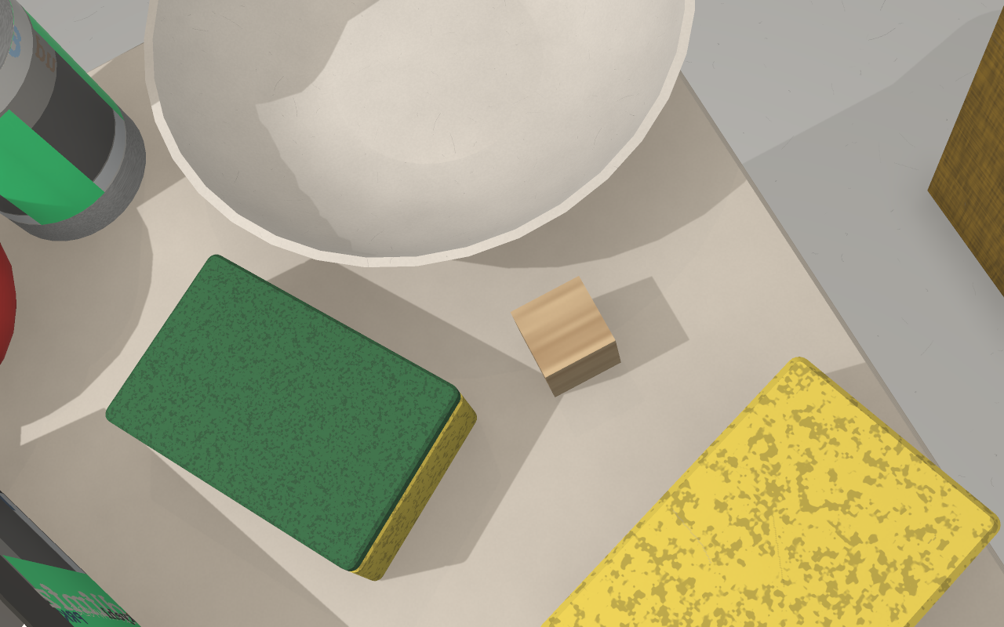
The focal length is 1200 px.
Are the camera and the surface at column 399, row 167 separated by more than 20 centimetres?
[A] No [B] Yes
[B]

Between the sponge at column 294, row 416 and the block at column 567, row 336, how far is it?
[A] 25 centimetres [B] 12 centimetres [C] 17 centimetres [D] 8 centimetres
[D]

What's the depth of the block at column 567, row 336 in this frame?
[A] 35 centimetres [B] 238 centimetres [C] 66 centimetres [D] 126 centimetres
[A]

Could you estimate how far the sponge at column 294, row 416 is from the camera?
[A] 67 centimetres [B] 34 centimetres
[B]

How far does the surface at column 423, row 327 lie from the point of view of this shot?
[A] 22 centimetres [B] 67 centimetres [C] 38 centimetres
[C]

